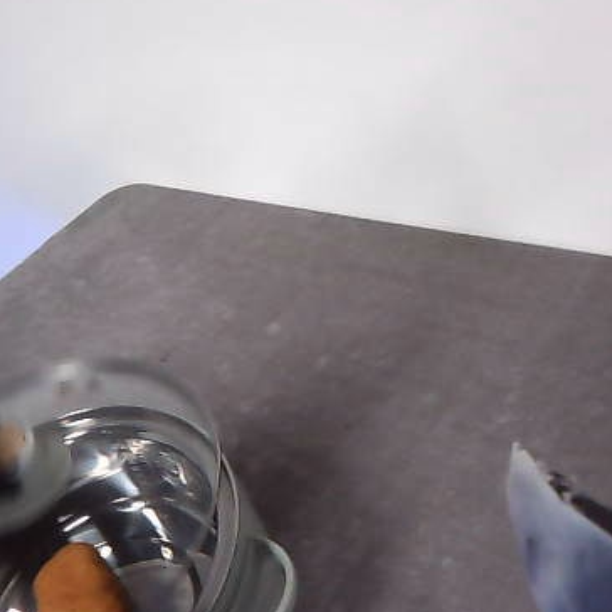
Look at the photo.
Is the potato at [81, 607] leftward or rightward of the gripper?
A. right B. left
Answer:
B
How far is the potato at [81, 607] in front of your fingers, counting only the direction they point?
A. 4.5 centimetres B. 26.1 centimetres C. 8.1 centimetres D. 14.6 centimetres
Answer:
B
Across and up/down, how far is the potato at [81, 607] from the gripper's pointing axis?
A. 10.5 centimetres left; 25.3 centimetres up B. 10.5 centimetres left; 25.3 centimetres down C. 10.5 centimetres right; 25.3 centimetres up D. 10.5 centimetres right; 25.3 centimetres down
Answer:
B
